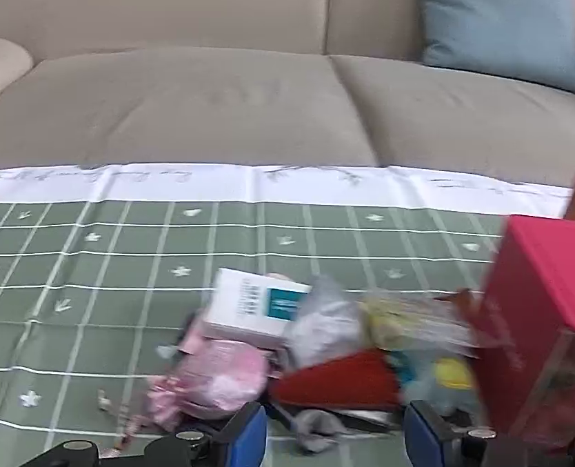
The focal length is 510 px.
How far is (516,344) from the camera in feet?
0.924

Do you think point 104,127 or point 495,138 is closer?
point 104,127

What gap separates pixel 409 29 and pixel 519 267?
1.045 m

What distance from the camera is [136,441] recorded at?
11.28 inches

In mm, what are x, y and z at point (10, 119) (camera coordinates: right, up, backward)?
(-453, 195, -744)

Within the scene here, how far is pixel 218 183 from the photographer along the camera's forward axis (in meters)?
0.566

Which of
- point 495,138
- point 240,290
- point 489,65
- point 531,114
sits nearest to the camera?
point 240,290

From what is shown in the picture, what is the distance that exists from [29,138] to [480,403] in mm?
668

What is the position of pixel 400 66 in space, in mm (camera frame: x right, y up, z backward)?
(231, 359, -1041)

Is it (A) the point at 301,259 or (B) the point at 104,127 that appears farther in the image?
(B) the point at 104,127

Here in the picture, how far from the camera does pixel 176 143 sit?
0.662 meters

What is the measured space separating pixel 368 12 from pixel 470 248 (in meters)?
0.886

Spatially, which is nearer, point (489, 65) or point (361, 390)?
point (361, 390)

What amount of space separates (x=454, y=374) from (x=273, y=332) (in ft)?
0.387

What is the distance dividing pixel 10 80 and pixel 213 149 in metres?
0.675

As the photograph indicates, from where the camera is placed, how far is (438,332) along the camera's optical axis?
0.313 metres

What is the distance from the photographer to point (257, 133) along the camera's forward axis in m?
0.700

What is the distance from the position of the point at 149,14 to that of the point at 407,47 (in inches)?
24.71

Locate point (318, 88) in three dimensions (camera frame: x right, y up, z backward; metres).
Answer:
(0.051, 0.255, -0.881)

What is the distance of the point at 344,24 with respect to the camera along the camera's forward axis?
1.187m

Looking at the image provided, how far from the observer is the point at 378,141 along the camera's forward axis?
75.0cm

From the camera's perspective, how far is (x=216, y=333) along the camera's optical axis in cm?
32.9

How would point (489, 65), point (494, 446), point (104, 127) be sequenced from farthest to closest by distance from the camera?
1. point (489, 65)
2. point (104, 127)
3. point (494, 446)
